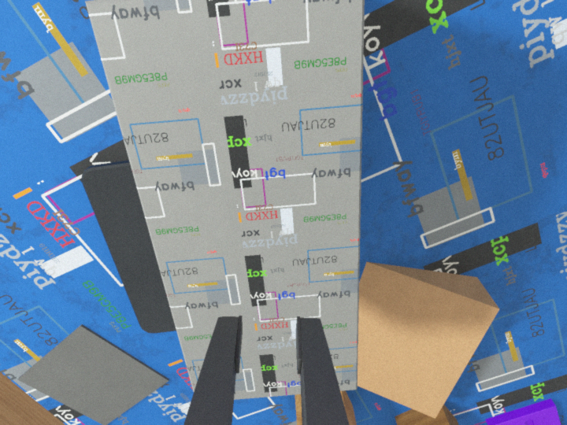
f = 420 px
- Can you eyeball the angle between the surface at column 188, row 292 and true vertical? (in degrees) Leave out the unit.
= 90
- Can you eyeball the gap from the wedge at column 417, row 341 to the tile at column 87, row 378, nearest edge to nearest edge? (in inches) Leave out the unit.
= 6.0
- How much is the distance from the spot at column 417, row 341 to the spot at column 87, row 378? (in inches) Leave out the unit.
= 12.1
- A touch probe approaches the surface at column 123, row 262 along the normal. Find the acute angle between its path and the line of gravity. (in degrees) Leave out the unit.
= 0
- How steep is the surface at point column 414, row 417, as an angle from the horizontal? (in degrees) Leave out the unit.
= 90
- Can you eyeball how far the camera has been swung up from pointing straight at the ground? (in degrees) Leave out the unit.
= 29
